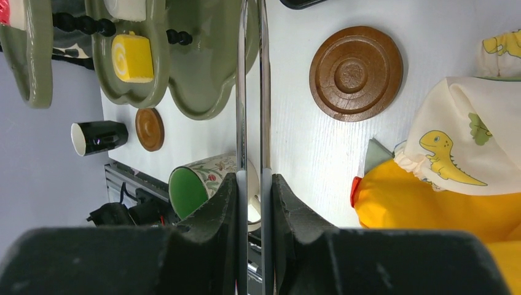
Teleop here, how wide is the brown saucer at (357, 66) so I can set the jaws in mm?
Probably around 108 mm.
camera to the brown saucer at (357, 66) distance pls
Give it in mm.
Looks like 309 mm.
